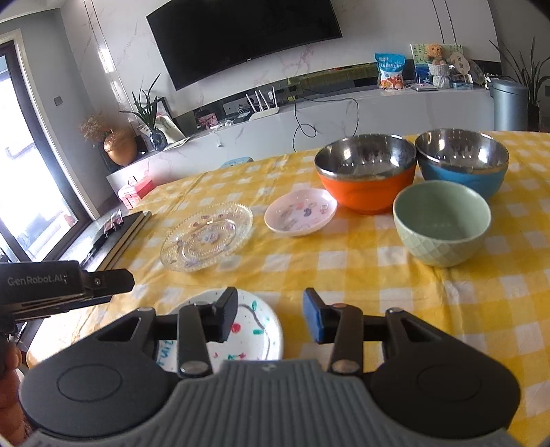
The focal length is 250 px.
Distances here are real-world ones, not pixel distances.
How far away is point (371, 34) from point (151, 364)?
5.697 ft

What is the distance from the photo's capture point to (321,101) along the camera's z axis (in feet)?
4.387

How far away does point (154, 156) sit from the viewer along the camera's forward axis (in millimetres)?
1757

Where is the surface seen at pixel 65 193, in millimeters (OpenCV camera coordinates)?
(-1939, -359, 1842)

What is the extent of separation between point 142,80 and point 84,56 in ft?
2.831

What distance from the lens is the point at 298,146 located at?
1.475 meters

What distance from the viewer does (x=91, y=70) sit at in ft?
5.197

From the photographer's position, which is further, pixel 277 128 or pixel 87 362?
pixel 277 128

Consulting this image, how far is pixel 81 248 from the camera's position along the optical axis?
170.6 cm

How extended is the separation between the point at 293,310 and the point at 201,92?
182.7 cm

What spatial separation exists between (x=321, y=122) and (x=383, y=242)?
128.3cm

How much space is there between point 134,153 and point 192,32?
3.753 ft

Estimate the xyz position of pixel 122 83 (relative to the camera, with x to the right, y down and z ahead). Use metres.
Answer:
(-1.235, -1.239, 1.625)

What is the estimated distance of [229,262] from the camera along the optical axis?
304mm

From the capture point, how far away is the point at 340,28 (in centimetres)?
114.4

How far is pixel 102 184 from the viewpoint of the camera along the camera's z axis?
207.8 cm

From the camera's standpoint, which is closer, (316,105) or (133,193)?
(316,105)

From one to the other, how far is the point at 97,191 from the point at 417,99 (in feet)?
8.723

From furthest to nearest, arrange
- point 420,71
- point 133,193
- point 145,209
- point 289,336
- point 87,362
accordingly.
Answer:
point 133,193 > point 420,71 > point 145,209 > point 289,336 > point 87,362

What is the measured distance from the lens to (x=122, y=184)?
6.614 ft

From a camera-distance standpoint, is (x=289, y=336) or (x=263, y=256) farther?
(x=263, y=256)

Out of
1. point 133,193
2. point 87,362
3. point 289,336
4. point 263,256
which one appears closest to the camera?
point 87,362

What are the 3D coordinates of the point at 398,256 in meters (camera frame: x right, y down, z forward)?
(0.124, 0.024, 0.228)
